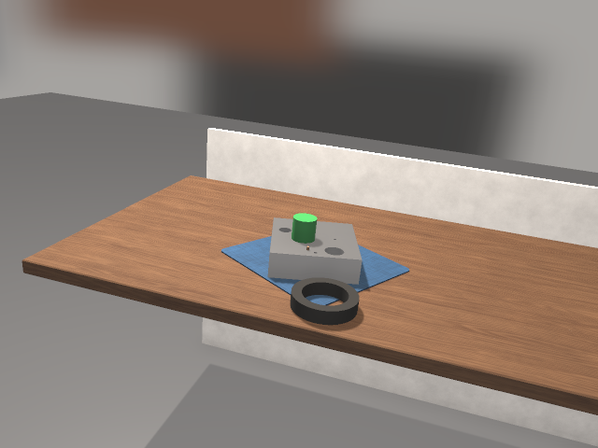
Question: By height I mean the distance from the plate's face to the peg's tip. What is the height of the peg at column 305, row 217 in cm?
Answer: 4.2

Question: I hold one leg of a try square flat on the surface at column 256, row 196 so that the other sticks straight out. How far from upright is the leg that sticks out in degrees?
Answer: 0

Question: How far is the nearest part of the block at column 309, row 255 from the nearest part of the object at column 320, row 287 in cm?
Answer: 3.2

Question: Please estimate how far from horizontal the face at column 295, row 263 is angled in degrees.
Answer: 90

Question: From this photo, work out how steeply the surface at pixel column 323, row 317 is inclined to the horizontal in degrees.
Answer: 90

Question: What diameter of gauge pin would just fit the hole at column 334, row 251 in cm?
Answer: 3.5

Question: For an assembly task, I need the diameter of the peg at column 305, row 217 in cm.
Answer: 4.4

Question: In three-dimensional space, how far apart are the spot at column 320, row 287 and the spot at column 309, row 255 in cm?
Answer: 6.4

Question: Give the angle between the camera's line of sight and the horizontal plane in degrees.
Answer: 21

